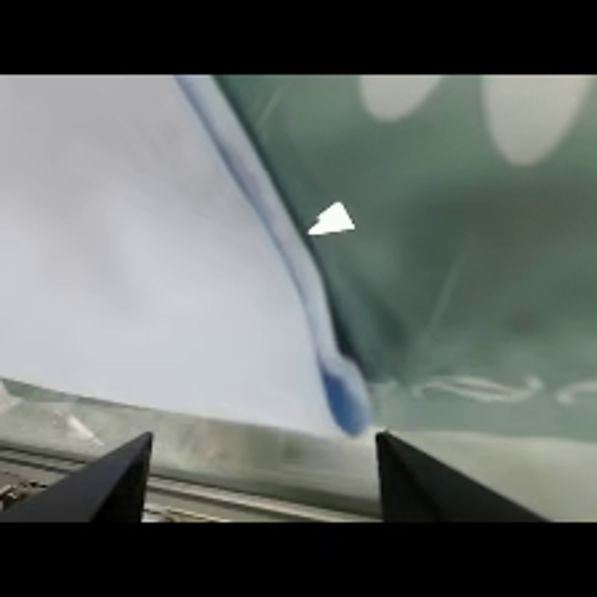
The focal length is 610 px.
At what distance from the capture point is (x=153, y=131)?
0.408ft

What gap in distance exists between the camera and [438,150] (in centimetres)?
10.1

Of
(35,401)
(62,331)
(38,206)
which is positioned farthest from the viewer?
(35,401)

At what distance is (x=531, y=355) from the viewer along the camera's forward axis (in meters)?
0.13

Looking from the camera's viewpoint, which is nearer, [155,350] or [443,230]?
[443,230]

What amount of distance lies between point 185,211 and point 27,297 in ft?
0.30

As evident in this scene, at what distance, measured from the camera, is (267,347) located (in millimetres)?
172

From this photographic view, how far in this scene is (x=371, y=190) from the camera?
0.11m

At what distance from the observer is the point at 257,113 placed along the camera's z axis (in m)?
0.11

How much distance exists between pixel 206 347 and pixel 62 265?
0.05 meters

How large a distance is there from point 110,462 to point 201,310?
4.8 cm

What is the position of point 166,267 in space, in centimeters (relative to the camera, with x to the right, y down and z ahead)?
(-2.4, -1.7, 15.9)

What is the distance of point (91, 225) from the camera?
0.16 m

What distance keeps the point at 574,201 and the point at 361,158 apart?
0.116 feet

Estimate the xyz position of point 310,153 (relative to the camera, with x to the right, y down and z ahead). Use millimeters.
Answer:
(9, -33, 112)

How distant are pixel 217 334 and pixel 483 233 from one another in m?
0.09

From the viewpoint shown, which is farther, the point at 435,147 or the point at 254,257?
the point at 254,257

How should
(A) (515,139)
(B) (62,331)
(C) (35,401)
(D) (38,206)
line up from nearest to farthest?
(A) (515,139), (D) (38,206), (B) (62,331), (C) (35,401)

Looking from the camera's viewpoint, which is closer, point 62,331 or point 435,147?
point 435,147

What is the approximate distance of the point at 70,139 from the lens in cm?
13.6

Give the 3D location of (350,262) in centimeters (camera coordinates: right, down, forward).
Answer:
(2.0, -1.5, 13.1)

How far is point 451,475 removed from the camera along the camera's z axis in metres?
0.16

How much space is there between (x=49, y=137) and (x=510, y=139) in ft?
0.32
